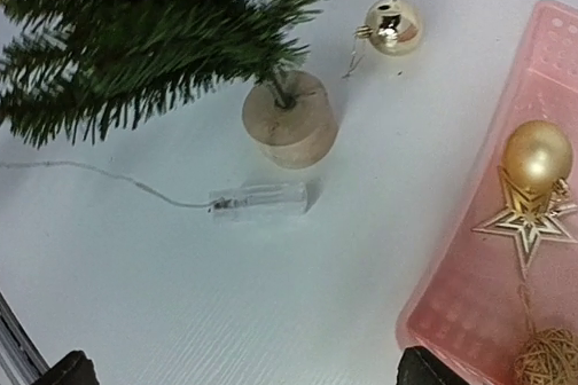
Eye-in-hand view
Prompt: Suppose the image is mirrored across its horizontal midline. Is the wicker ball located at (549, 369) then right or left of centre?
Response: right

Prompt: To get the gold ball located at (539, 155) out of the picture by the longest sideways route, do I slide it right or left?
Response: left

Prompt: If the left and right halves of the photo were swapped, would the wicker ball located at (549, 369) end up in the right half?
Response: no

